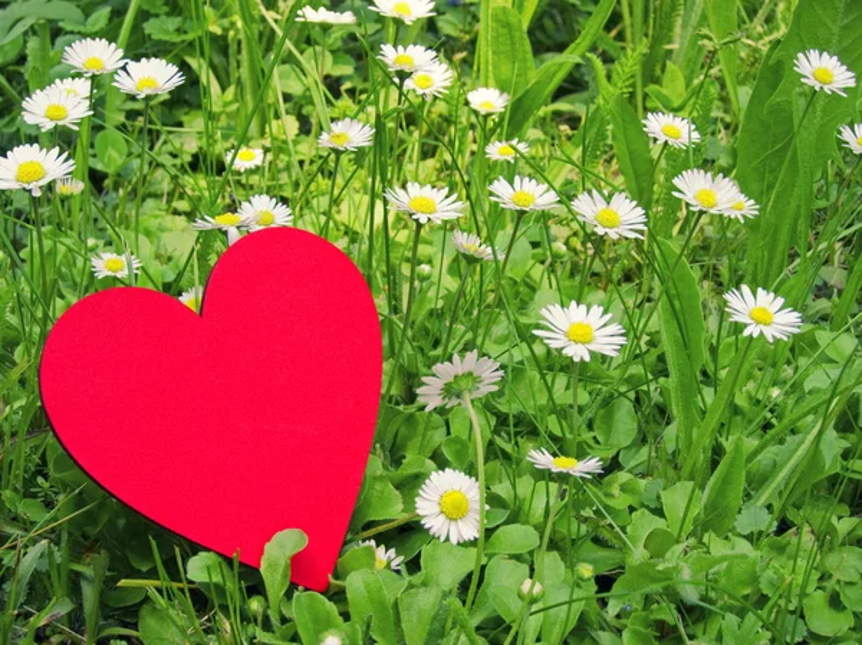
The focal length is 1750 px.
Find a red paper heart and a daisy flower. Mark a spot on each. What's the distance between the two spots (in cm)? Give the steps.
Red paper heart: at (227, 398), depth ≈ 44.3 cm
Daisy flower: at (581, 331), depth ≈ 44.8 cm
Difference in the image plane ≈ 9.2 cm
Depth difference = 44.8 − 44.3 = 0.5 cm
Straight-line distance = √(difference in the image plane² + depth difference²) = √(9.2² + 0.5²) = 9.2 cm
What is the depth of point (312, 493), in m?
0.450
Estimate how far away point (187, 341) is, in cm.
44.2
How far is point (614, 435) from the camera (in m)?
0.507
